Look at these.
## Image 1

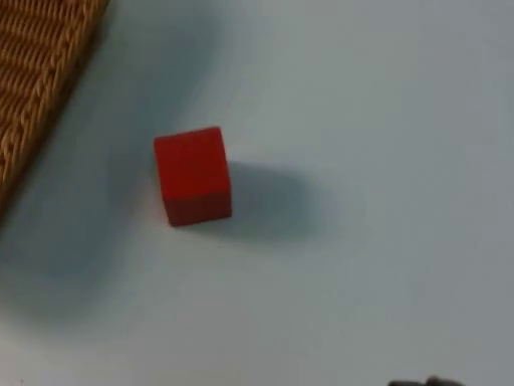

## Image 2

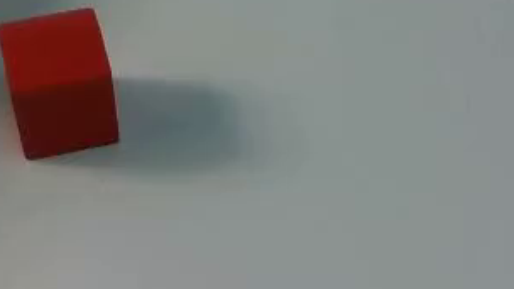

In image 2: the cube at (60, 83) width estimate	4.7 cm
